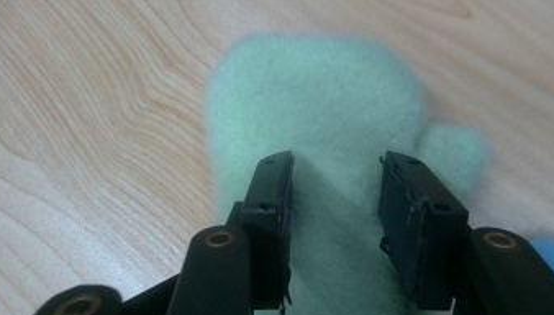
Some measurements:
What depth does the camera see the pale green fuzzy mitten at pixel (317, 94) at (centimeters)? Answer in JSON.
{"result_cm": 10.2}

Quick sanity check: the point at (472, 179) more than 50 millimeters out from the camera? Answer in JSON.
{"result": true}

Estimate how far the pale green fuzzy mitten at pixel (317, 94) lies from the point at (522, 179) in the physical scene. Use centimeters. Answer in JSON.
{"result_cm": 7.5}

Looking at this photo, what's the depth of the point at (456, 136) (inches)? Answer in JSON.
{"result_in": 4.4}

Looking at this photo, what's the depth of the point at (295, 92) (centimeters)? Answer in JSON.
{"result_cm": 10.4}

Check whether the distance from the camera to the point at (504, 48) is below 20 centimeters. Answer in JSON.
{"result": true}

